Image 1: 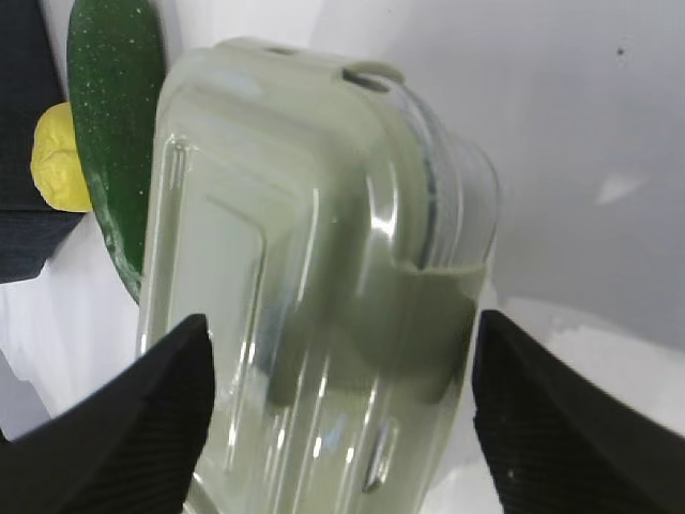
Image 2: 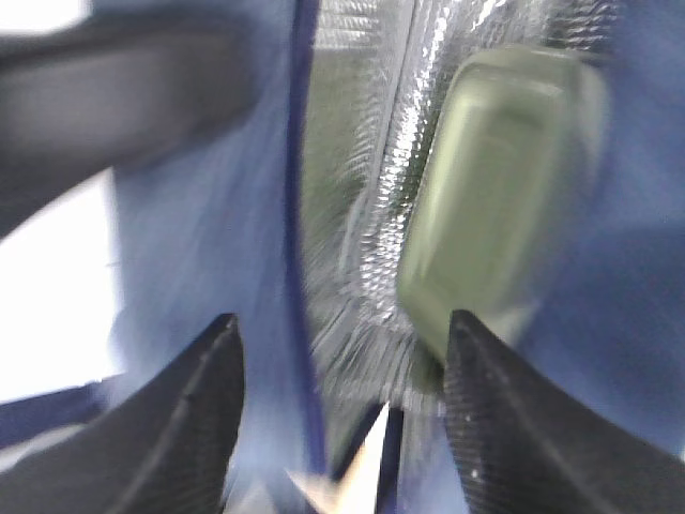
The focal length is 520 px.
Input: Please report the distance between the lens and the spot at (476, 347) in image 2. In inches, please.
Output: About 4 inches from the camera.
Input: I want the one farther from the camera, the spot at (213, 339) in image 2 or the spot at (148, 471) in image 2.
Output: That's the spot at (213, 339) in image 2.
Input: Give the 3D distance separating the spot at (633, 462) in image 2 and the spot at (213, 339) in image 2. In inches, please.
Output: I get 3 inches.
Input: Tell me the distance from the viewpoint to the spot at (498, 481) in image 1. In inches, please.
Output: The depth is 4 inches.
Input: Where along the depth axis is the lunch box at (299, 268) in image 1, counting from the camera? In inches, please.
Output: Somewhere near 4 inches.
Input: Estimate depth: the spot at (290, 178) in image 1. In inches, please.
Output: 4 inches from the camera.
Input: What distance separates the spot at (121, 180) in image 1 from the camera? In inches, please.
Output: 9 inches or so.
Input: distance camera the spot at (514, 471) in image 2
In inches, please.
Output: Close to 3 inches.
